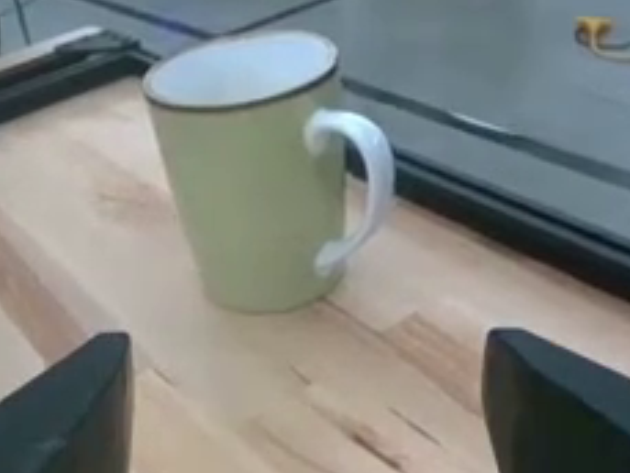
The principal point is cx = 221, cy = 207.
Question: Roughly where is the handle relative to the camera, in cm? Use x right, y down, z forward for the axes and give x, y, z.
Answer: (4.9, -3.8, 39.3)

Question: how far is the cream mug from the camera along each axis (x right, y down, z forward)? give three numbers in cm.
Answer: (1.4, -3.4, 38.9)

